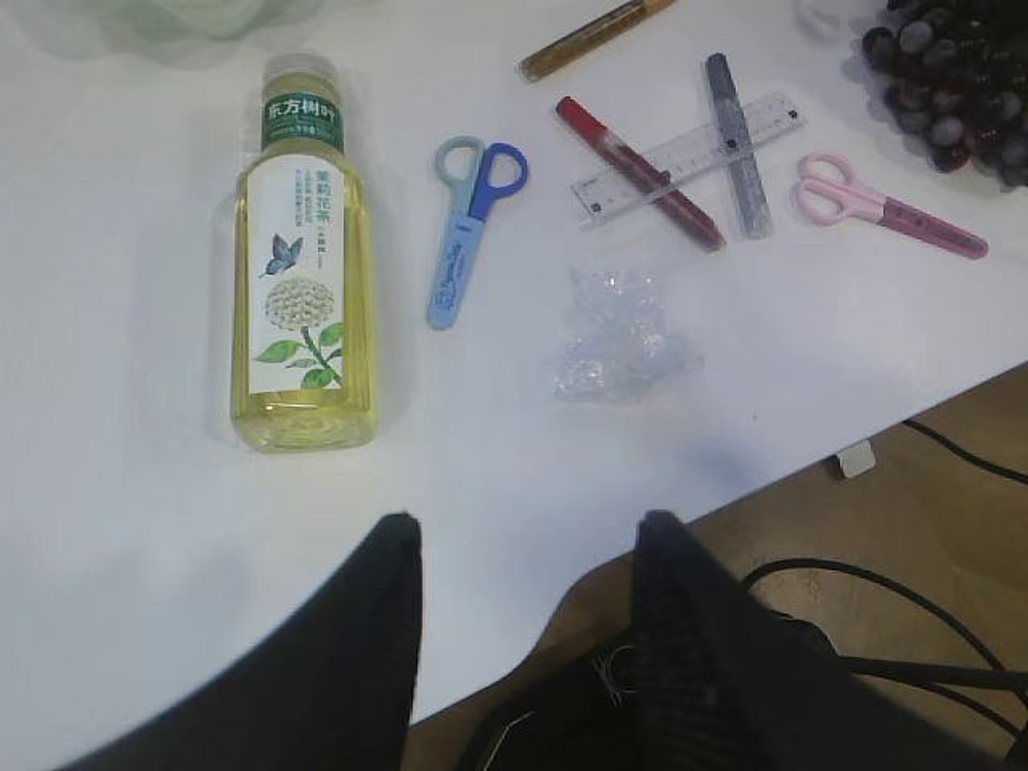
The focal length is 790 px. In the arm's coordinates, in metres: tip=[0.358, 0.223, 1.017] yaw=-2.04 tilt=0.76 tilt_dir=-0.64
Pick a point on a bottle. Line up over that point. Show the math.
Bottle: at (305, 273)
Spot straight below the gripper: (430, 642)
Error right in the image ≈ -0.066 m
Error up in the image ≈ 0.149 m
Image right, in the arm's axes = (cos(yaw), sin(yaw)) = (cos(-2.04), sin(-2.04)) = (-0.452, -0.892)
Image up, in the arm's axes = (-sin(yaw), cos(yaw)) = (0.892, -0.452)
Move = error right × image right + error up × image up = -0.066 × (-0.452, -0.892) + 0.149 × (0.892, -0.452) = (0.163, -0.008) m
New position = tip + move = (0.358, 0.223) + (0.163, -0.008) = (0.521, 0.215) m
Length of the move = √(0.163² + (-0.008)²) = 0.163 m
Already lined up (within 0.02 m)? 0.163 ≥ 0.02, so no
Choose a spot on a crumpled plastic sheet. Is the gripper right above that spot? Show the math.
Crumpled plastic sheet: at (619, 338)
Spot straight below the gripper: (430, 642)
Error right in the image ≈ 0.094 m
Error up in the image ≈ 0.157 m
Image right, in the arm's axes = (cos(yaw), sin(yaw)) = (cos(-2.04), sin(-2.04)) = (-0.452, -0.892)
Image up, in the arm's axes = (-sin(yaw), cos(yaw)) = (0.892, -0.452)
Move = error right × image right + error up × image up = 0.094 × (-0.452, -0.892) + 0.157 × (0.892, -0.452) = (0.098, -0.155) m
New position = tip + move = (0.358, 0.223) + (0.098, -0.155) = (0.456, 0.068) m
Length of the move = √(0.098² + (-0.155)²) = 0.183 m
Lined up (within 0.02 m)? 0.183 ≥ 0.02, so no
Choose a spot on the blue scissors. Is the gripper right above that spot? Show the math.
Blue scissors: at (466, 225)
Spot straight below the gripper: (430, 642)
Error right in the image ≈ 0.009 m
Error up in the image ≈ 0.217 m
Image right, in the arm's axes = (cos(yaw), sin(yaw)) = (cos(-2.04), sin(-2.04)) = (-0.452, -0.892)
Image up, in the arm's axes = (-sin(yaw), cos(yaw)) = (0.892, -0.452)
Move = error right × image right + error up × image up = 0.009 × (-0.452, -0.892) + 0.217 × (0.892, -0.452) = (0.189, -0.106) m
New position = tip + move = (0.358, 0.223) + (0.189, -0.106) = (0.547, 0.117) m
Length of the move = √(0.189² + (-0.106)²) = 0.217 m
Lined up (within 0.02 m)? 0.217 ≥ 0.02, so no
